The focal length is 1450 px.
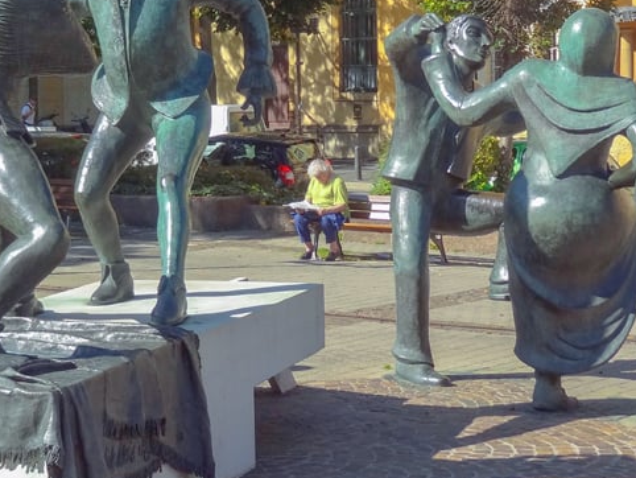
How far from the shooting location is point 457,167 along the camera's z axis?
7582 mm

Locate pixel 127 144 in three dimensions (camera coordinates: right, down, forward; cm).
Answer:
(-85, -42, 640)

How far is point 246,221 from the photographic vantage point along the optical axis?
17.6 meters

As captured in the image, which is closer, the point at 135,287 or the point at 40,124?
the point at 135,287

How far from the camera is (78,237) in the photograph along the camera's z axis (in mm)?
17211

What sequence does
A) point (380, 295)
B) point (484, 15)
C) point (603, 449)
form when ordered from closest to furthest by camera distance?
point (603, 449) < point (380, 295) < point (484, 15)

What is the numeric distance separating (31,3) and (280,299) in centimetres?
208

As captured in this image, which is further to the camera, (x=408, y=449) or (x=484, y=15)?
(x=484, y=15)

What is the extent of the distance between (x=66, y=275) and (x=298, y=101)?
2152 cm

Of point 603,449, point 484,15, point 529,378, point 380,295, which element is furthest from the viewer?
point 484,15

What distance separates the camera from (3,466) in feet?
14.8

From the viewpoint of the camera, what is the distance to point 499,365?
8381mm

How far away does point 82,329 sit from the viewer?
216 inches

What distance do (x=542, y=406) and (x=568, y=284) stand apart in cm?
64

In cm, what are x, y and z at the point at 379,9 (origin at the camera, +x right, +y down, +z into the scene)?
(136, -508, 3200)

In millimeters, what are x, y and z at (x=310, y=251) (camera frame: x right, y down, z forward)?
(-75, 128, 14884)

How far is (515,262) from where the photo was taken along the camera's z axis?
6905mm

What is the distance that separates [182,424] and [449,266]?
8.84m

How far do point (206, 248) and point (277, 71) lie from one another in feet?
65.2

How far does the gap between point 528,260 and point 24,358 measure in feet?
9.27

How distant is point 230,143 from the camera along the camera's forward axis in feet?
66.5

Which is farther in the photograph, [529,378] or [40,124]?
[40,124]

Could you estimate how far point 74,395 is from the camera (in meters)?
4.55
